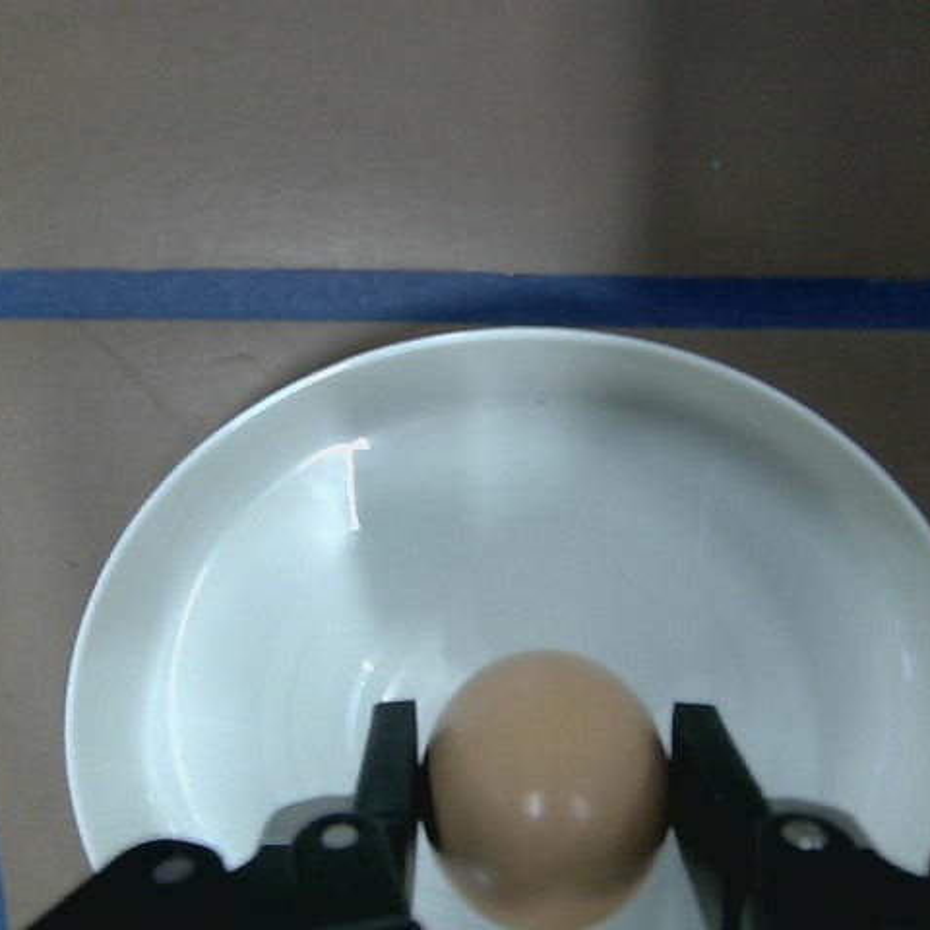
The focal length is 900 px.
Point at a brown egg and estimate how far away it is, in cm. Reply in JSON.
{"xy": [547, 785], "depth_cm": 12.7}
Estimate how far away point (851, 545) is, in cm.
17.4
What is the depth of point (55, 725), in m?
0.20
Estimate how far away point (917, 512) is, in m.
0.17
